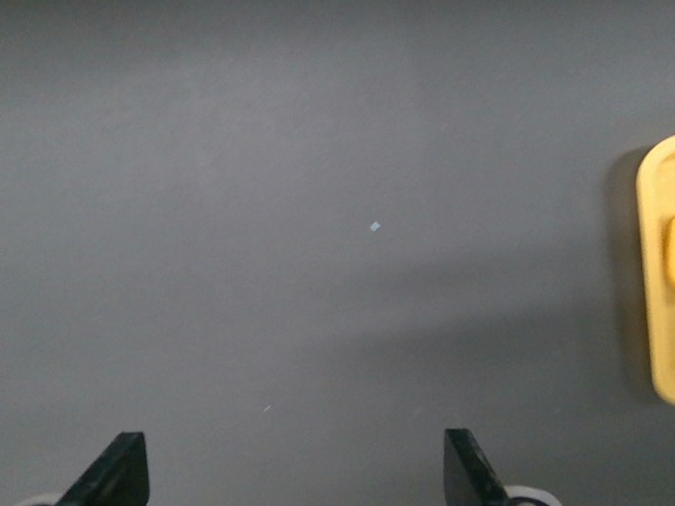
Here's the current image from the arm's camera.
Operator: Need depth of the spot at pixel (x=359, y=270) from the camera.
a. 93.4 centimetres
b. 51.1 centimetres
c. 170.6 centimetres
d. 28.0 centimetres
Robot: b
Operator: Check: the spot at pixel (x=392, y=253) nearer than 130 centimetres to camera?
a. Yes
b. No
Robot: a
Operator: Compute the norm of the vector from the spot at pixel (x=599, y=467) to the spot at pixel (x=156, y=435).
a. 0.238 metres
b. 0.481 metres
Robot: b
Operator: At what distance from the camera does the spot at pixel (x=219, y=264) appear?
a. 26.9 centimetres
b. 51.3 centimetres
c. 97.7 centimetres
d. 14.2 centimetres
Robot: b
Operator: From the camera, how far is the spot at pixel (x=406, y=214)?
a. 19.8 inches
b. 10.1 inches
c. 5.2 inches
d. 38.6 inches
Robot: a
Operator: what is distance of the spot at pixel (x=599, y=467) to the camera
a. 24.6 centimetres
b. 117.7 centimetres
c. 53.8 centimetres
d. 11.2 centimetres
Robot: c
